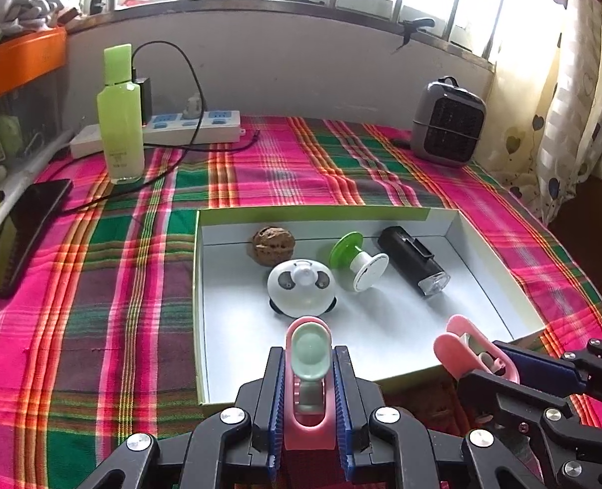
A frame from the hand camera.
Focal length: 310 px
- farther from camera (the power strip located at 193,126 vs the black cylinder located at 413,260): the power strip
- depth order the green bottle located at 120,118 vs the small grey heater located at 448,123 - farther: the small grey heater
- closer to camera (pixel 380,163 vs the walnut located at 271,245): the walnut located at 271,245
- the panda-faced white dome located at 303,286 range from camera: 19.5 centimetres
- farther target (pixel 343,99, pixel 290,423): pixel 343,99
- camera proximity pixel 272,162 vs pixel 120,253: pixel 120,253
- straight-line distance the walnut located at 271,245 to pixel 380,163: 26.1 centimetres
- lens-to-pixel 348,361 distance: 10.2 centimetres
